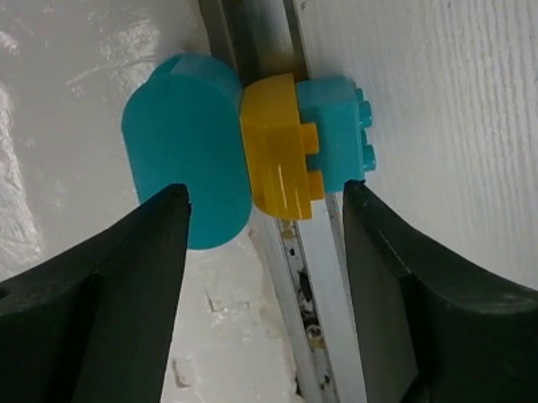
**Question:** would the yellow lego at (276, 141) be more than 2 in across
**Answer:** No.

